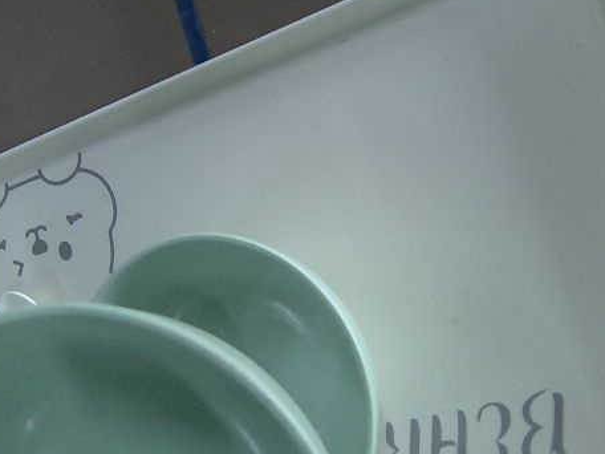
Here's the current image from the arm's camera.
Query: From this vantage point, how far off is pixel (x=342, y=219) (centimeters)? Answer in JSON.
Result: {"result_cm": 27.9}
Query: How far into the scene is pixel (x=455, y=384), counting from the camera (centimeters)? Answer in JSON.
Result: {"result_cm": 26.0}
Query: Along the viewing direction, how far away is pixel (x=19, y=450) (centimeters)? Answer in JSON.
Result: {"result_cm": 18.8}
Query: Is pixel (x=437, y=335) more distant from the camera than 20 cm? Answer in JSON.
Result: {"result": true}
